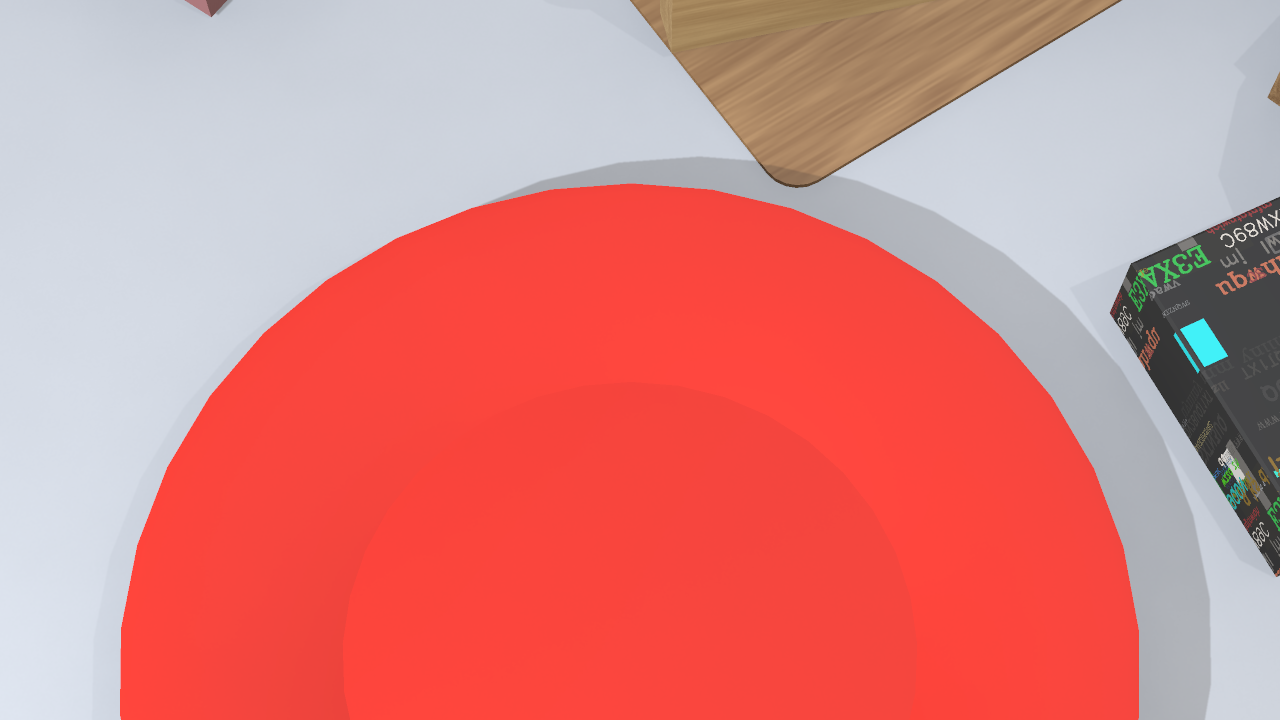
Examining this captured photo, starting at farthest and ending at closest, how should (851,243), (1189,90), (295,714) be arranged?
(1189,90) > (851,243) > (295,714)

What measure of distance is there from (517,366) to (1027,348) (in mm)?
135

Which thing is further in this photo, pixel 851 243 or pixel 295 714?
pixel 851 243

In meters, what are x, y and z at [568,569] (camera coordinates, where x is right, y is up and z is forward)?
(-0.018, -0.053, 0.564)

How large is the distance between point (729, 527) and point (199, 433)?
13.6cm

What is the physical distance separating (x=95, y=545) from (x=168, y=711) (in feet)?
0.183

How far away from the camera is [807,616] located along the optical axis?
559 mm

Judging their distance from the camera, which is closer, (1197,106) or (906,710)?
(906,710)

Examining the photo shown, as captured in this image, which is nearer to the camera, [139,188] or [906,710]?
[906,710]

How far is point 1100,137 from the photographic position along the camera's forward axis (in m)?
0.621

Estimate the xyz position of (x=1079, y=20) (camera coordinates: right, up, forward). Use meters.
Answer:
(0.124, 0.096, 0.635)

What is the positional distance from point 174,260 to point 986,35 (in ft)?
0.769

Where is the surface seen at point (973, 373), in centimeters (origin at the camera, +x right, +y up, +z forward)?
(8.6, -0.3, 57.5)

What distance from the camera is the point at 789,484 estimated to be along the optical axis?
0.574m

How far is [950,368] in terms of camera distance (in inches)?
22.69

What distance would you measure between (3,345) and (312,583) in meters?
0.111

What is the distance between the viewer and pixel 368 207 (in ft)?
2.008

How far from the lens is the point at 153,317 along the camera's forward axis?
598mm

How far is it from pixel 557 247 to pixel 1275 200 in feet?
0.611

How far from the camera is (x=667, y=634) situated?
557 millimetres

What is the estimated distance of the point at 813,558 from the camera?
1.854 feet

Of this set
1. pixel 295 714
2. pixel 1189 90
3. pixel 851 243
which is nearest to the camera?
pixel 295 714

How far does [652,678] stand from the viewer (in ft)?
1.812
